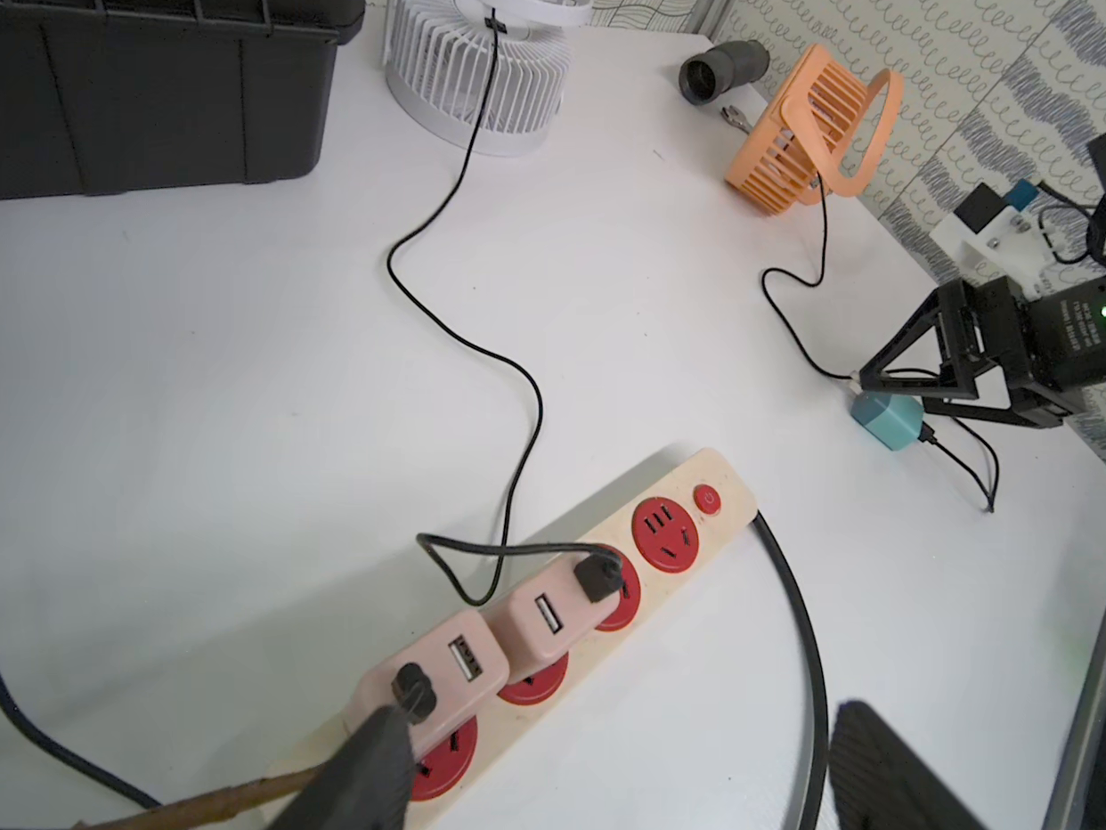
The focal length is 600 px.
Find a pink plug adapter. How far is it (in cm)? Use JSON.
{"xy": [553, 608], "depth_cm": 19.6}
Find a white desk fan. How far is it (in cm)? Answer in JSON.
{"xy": [440, 0], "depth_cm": 38.8}
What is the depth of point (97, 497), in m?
0.22
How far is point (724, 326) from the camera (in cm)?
44.3
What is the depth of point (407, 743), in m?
0.10
